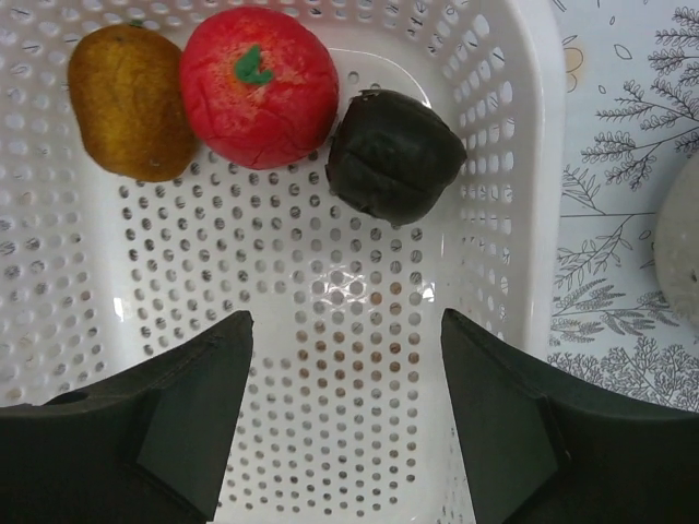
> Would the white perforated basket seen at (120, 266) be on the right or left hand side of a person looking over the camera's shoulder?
left
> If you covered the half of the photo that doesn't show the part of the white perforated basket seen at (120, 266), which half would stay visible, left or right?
left
